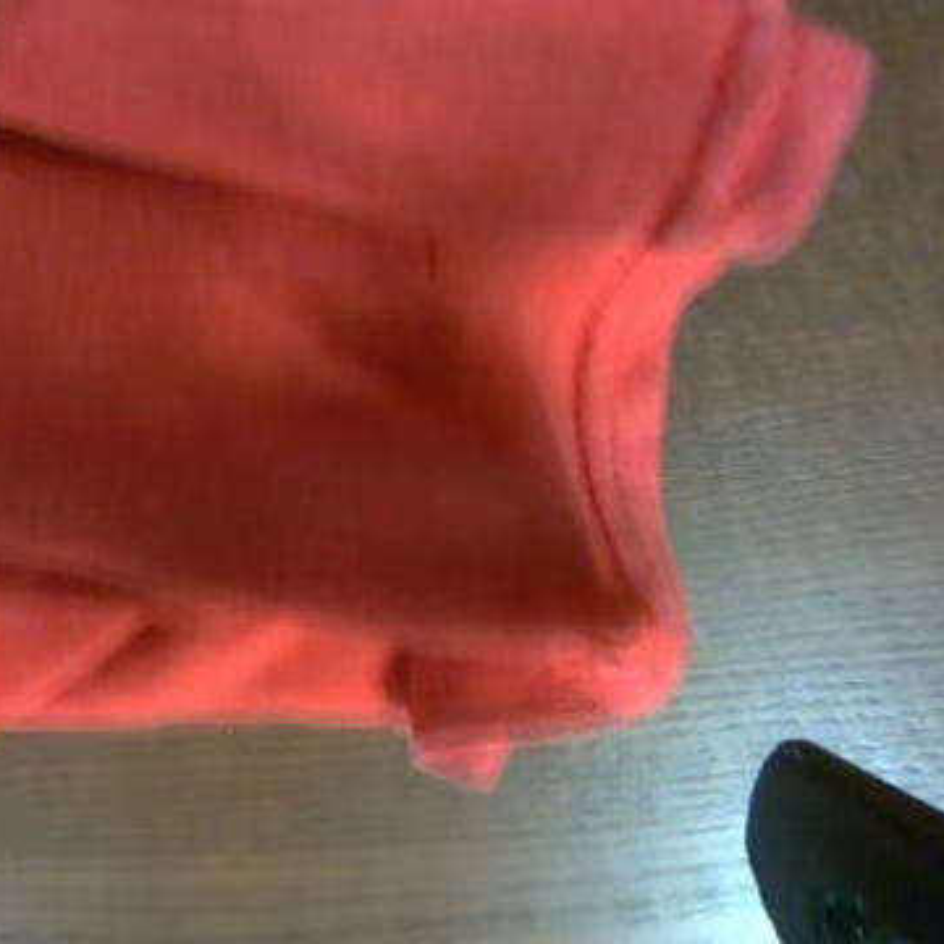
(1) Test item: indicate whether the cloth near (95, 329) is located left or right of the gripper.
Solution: left
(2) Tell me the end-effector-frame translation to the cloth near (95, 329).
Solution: left: 4.2 centimetres / up: 3.4 centimetres / forward: 6.3 centimetres
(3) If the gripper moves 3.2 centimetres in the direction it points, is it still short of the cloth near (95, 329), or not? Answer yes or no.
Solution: yes
